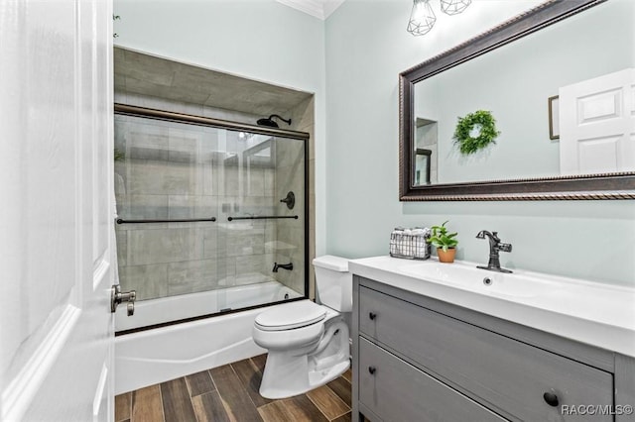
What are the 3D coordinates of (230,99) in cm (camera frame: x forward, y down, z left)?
(260, -99, 77)

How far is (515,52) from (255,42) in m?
1.74

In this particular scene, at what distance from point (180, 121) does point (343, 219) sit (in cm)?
140

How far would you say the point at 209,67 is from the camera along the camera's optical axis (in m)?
2.05

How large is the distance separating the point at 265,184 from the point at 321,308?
1258 millimetres

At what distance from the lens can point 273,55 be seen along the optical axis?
2309mm

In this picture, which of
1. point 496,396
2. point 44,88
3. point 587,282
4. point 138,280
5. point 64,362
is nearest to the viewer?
point 44,88

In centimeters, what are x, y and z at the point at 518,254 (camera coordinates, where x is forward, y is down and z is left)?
(126, 19, -86)

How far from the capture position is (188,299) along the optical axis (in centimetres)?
236

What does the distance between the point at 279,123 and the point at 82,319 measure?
2748mm

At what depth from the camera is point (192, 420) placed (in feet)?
4.90

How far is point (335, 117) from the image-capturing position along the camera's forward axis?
94.7 inches

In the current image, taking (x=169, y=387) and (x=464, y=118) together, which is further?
(x=169, y=387)

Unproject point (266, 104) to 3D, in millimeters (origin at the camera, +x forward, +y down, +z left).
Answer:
(2723, -990, 474)

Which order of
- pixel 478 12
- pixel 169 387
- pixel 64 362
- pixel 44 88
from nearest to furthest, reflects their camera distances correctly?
1. pixel 44 88
2. pixel 64 362
3. pixel 478 12
4. pixel 169 387

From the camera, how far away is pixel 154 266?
2.37 metres

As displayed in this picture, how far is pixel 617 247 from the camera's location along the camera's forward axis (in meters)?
1.00

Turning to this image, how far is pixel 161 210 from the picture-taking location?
2340 millimetres

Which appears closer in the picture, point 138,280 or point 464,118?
point 464,118

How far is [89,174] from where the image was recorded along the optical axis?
45cm

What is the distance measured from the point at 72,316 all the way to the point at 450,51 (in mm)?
1788

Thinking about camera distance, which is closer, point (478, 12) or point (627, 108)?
point (627, 108)

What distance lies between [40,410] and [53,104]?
0.87ft
